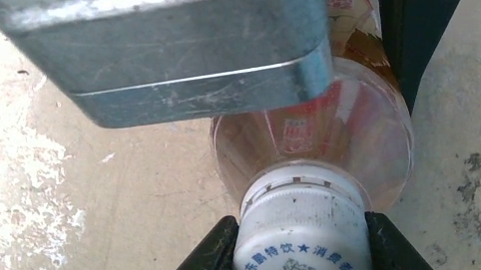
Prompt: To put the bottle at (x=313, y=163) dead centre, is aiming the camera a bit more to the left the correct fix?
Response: no

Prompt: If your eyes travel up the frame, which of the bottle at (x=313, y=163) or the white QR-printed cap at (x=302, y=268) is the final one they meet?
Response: the bottle

